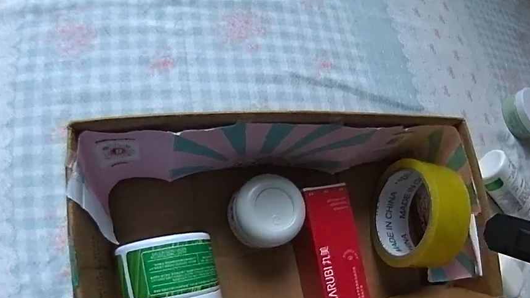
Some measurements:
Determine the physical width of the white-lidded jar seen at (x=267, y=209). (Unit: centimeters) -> 5.8 cm
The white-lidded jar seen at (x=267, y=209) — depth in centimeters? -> 27.8 cm
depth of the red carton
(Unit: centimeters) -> 29.0 cm
